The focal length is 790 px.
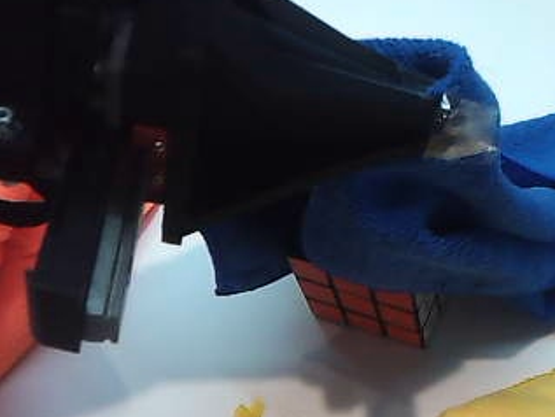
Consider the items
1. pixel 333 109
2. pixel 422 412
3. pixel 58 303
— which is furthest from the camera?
pixel 422 412

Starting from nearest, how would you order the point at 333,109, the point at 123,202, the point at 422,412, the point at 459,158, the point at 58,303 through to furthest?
the point at 58,303 → the point at 123,202 → the point at 333,109 → the point at 459,158 → the point at 422,412

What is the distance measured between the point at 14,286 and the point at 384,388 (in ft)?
0.606

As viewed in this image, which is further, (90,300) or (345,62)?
(345,62)

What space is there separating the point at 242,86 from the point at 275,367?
0.658 ft

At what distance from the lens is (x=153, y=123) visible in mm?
184

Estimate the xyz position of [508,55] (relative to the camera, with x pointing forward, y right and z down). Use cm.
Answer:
(43.7, 12.8, -8.6)

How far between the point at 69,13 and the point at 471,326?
0.766 ft

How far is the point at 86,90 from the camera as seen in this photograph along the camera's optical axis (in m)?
0.182

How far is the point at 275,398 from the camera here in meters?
0.358

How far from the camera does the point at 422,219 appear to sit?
10.21 inches

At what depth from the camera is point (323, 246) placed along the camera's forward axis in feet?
0.862

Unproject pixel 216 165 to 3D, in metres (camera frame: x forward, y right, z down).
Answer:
(0.209, -0.015, -0.011)

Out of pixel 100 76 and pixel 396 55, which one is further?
pixel 396 55

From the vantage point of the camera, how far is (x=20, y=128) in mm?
191

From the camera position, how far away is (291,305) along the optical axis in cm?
38.2

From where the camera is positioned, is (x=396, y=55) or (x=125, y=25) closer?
(x=125, y=25)

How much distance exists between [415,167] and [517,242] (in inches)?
2.78

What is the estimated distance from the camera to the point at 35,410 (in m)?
0.384

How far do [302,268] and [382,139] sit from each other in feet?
0.430

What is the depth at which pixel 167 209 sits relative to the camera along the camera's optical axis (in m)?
0.202

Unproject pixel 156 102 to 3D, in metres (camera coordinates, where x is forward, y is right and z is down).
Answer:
(0.180, -0.026, -0.023)

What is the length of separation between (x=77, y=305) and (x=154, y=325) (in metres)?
0.235
